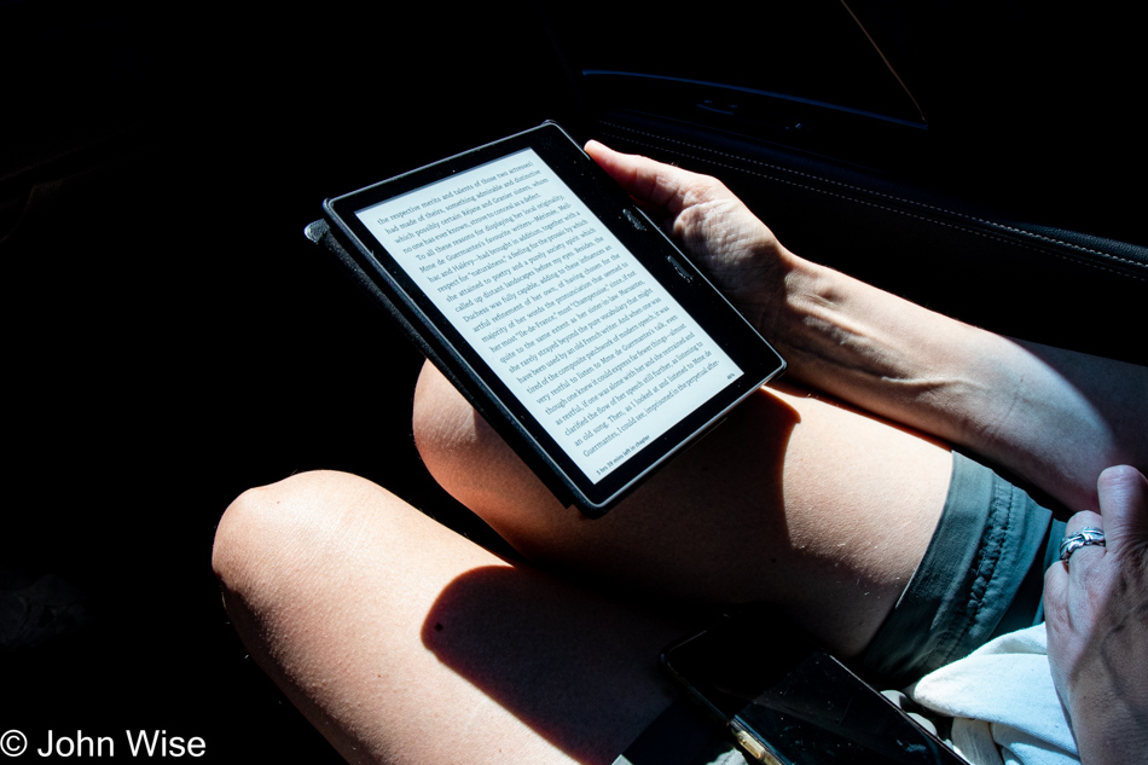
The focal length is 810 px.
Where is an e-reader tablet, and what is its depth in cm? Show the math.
Position in the image: (556, 311)
Edge pixels: (386, 180), (705, 430)
Size in pixels = √((705 − 386)² + (430 − 180)²) = 405 px
True size ≈ 16.3 cm
Distance from the camera = focal length × true size / size in pixels = 810 × 16.3 / 405 = 32.6 cm
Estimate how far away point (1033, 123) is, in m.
0.38
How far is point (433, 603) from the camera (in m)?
0.33
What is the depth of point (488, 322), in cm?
31.2
